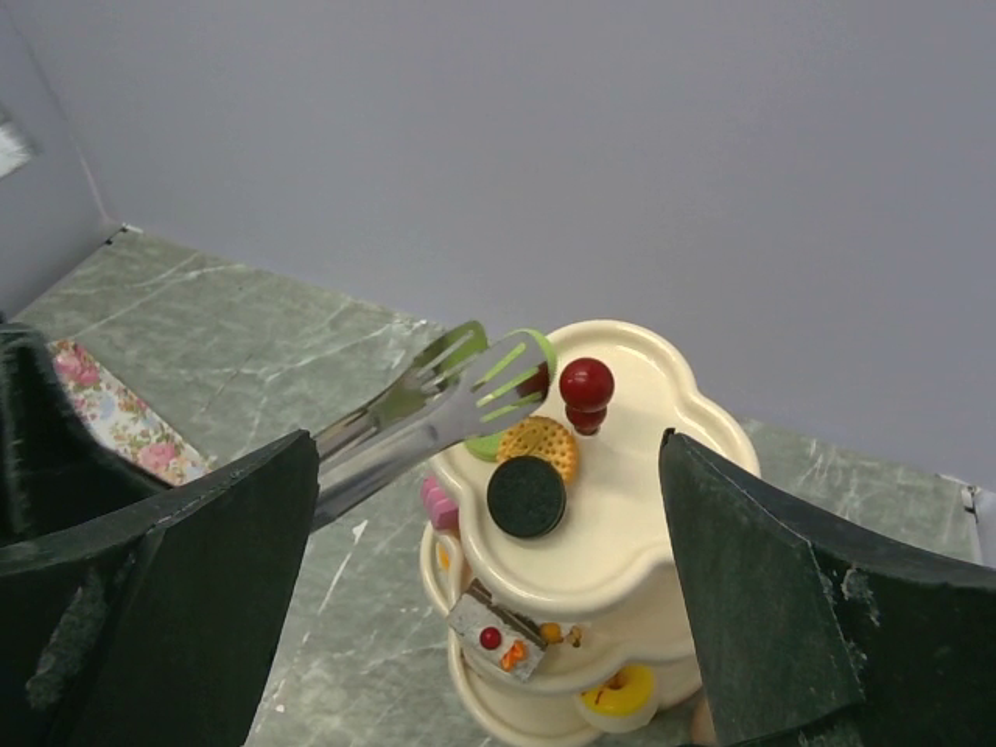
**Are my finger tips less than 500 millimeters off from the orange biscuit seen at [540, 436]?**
Yep.

